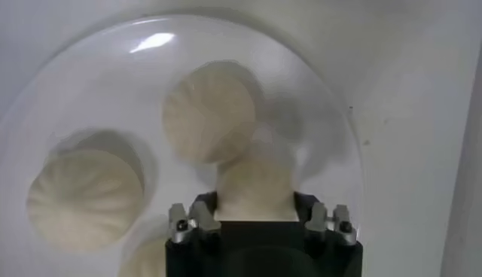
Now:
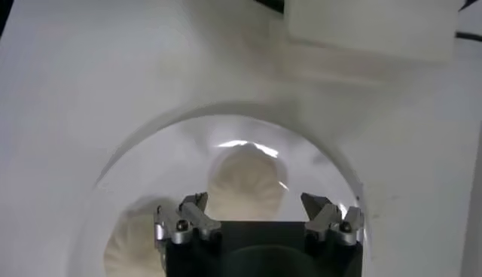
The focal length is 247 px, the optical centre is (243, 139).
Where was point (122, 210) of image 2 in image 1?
[52, 147]
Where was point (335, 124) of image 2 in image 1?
[321, 36]
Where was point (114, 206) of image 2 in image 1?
[40, 142]
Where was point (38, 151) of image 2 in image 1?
out of view
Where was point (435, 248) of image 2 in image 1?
[431, 176]
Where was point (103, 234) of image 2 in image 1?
[29, 179]
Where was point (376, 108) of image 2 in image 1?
[370, 16]
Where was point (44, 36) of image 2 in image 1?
out of view
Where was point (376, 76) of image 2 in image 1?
out of view
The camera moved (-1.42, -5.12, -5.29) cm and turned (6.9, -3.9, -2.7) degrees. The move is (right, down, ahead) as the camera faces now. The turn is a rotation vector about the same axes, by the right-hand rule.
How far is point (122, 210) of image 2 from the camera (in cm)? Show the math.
Match in image 1: (52, 147)
Lens distortion: small
Corrected for the turn = (52, 147) rotated by (-6.9, 3.9, 2.7) degrees = (75, 168)
Shift in x = 75 - 122 = -47 px
Pixels from centre = 75 - 243 = -168 px
Depth = (focal length * move right - pixels from centre * move ahead) / shift = (247 * (-1.42) - (-168) * (-5.29)) / (-47) = (-350.74 - 888.72) / (-47) = -1239.46 / (-47) = 26.4 cm
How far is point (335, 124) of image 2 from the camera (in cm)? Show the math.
Match in image 1: (321, 36)
Lens distortion: small
Corrected for the turn = (321, 36) rotated by (-6.9, 3.9, 2.7) degrees = (340, 71)
Shift in y = 71 - 124 = -53 px
Pixels from centre = 71 - 139 = -68 px
Depth = (focal length * move down - pixels from centre * move ahead) / shift = (247 * (-5.12) - (-68) * (-5.29)) / (-53) = (-1264.64 - 359.72) / (-53) = -1624.36 / (-53) = 30.6 cm
